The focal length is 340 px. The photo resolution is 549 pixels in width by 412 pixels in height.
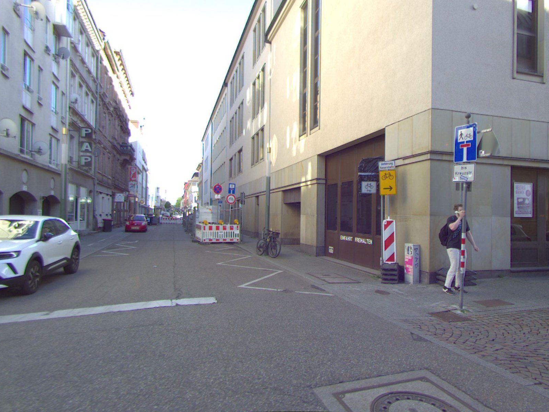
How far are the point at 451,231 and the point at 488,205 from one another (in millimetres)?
2314

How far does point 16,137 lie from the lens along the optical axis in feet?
47.1

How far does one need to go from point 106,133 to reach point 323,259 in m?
27.5

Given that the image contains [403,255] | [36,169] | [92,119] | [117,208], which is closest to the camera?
[403,255]

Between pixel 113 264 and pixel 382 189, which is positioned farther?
pixel 113 264

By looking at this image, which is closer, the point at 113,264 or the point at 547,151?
the point at 547,151

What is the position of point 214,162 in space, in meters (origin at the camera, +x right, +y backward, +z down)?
(-8.46, -48.96, -5.91)

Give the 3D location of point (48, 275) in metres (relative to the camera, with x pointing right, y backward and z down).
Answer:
(-5.90, -9.25, 1.75)

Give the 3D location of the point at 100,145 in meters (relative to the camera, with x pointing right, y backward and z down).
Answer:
(-14.63, -29.51, -4.92)

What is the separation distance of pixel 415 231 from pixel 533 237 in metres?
3.41

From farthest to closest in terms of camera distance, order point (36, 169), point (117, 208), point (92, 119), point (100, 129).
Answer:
point (117, 208) → point (100, 129) → point (92, 119) → point (36, 169)

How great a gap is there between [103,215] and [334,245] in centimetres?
2531

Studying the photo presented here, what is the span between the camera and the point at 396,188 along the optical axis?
865cm

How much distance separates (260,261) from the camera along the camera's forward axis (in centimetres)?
1169

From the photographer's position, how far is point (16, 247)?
691 centimetres

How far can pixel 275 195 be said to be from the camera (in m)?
19.6

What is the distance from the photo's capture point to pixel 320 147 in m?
13.6

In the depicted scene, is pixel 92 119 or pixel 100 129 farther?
pixel 100 129

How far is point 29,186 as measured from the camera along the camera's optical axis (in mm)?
15493

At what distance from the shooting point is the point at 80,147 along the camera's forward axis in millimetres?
20390

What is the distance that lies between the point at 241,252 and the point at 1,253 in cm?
850

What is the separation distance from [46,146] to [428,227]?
59.7 ft

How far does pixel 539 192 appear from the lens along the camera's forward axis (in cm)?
867
